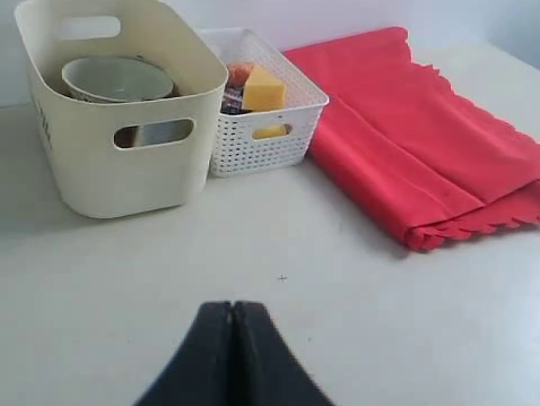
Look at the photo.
How far does the camera sit from the cream bin at (115,174)?
=> 51.5 cm.
Could you check if the pale bowl at (115,75) is closer to the camera than 43 cm? (Y/N)
=> N.
the depth at point (35,75)?
=> 50.2 cm.
What depth would a depth sensor at the camera report for point (360,282)?
=> 55.2 cm.
